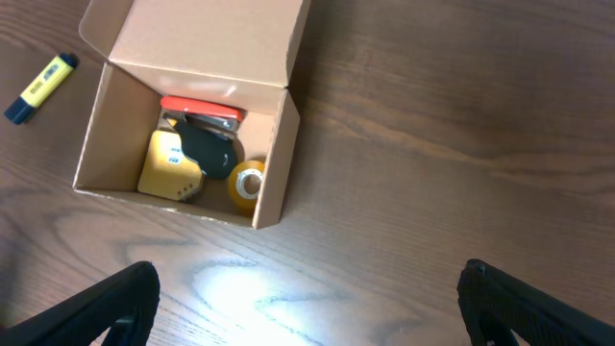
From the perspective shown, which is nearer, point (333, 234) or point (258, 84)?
point (258, 84)

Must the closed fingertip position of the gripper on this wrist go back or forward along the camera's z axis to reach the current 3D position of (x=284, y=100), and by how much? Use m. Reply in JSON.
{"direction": "forward", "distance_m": 0.197}

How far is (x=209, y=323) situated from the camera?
0.37m

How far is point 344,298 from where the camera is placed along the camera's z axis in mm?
356

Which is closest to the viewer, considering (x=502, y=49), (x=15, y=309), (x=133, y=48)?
(x=133, y=48)

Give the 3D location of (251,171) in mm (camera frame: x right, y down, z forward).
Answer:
(-62, 0, 366)

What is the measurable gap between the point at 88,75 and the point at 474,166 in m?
0.52

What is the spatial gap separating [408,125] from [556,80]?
0.17m

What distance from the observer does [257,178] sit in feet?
1.22

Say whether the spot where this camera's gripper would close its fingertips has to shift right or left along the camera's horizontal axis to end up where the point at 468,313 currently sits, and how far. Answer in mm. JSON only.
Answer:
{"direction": "right", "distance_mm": 47}

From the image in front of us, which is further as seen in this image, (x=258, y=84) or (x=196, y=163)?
(x=196, y=163)

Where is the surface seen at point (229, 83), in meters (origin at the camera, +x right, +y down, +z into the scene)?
(-0.075, -0.088, 0.309)

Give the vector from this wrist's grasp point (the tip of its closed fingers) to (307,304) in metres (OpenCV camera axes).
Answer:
(0.004, 0.119, 0.265)

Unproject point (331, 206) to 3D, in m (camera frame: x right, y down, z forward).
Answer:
(0.031, 0.041, 0.371)

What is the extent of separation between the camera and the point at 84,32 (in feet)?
0.95

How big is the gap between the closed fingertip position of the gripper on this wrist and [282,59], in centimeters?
24.5

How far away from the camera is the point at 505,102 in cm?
36.0

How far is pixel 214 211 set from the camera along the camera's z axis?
1.177 feet

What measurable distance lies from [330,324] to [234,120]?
0.26 m

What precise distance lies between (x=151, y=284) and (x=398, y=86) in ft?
1.16

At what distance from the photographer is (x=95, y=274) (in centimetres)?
39.6

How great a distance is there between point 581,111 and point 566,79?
0.135ft

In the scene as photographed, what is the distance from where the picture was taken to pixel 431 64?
376 mm

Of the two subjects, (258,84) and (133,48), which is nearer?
(258,84)

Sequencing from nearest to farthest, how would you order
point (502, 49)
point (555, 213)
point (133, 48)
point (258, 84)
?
point (258, 84), point (133, 48), point (555, 213), point (502, 49)

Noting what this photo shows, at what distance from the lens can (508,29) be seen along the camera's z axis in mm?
369

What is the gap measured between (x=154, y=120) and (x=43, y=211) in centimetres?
19.8
